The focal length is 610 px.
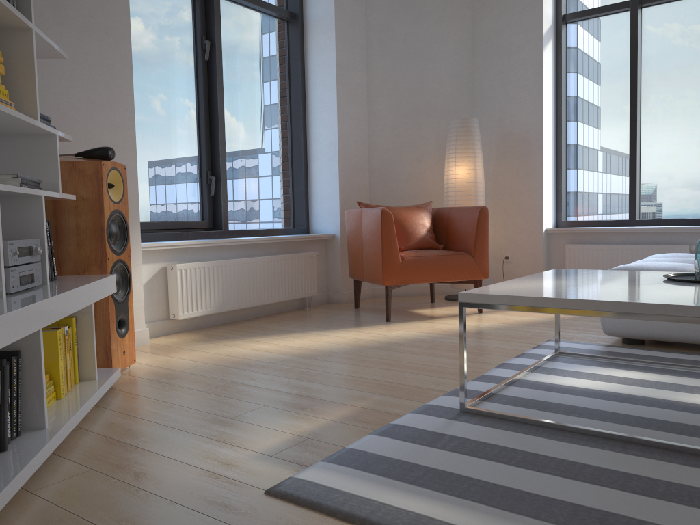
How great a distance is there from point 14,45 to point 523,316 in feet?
11.3

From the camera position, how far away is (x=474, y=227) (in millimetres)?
4431

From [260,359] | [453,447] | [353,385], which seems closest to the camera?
[453,447]

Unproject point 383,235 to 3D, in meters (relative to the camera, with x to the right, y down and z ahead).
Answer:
(0.23, -0.18, 4.14)

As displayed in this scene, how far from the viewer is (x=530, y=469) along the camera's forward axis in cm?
167

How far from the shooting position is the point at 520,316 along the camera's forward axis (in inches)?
171

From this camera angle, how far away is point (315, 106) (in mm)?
5221

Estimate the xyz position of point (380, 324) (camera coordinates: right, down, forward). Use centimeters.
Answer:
(21, 42, 413)

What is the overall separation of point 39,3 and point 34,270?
1707 millimetres

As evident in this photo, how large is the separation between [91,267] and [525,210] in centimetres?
380

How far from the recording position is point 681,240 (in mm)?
4794

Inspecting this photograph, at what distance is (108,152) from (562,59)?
13.9ft

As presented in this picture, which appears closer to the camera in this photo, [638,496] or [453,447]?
[638,496]

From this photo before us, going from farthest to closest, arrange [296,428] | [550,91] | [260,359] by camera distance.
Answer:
[550,91]
[260,359]
[296,428]

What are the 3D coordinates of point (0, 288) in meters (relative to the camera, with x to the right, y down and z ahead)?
(-1.07, 0.08, 1.86)

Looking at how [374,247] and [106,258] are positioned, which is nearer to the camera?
[106,258]

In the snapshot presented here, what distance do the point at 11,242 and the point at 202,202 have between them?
103 inches

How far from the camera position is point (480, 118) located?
18.2 feet

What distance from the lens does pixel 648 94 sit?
16.9ft

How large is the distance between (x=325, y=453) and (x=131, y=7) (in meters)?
3.44

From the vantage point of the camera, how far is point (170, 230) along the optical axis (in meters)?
4.29

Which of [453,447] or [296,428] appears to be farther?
[296,428]

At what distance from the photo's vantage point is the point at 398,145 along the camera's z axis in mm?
5511
